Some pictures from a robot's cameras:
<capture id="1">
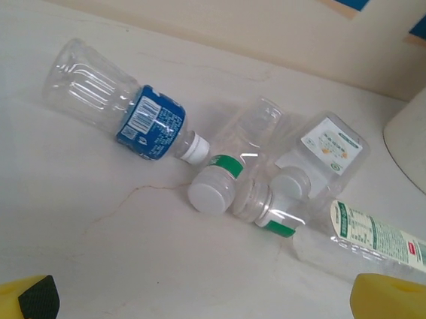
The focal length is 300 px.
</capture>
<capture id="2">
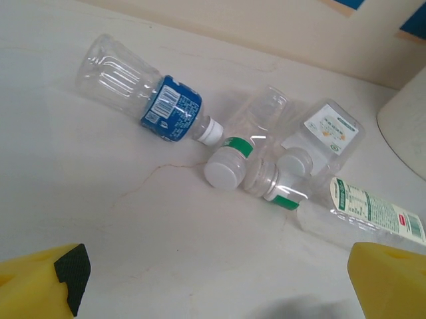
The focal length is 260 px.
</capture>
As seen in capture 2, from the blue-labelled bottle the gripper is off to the right.
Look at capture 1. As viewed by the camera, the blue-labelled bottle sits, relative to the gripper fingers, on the left.
